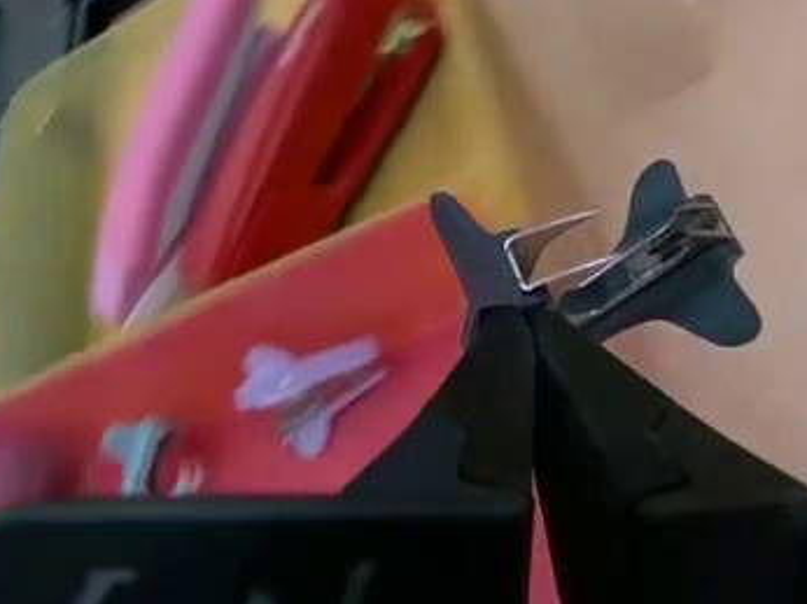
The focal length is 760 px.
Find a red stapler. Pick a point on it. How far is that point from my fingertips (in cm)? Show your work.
Where the fingertips would meet: at (533, 352), depth ≈ 11.0 cm
Red stapler: at (351, 71), depth ≈ 32.9 cm
Ahead = object depth - fingertip depth = 32.9 - 11.0 = 21.9 cm
Right of the fingertips ≈ -5.9 cm
Down from the fingertips ≈ -8.4 cm
Total distance = √(ahead² + right² + down²) = √(21.9² + (-5.9)² + (-8.4)²) = 24.2 cm
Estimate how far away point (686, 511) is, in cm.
5.2
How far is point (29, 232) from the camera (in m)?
0.377
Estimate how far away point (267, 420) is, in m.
0.320
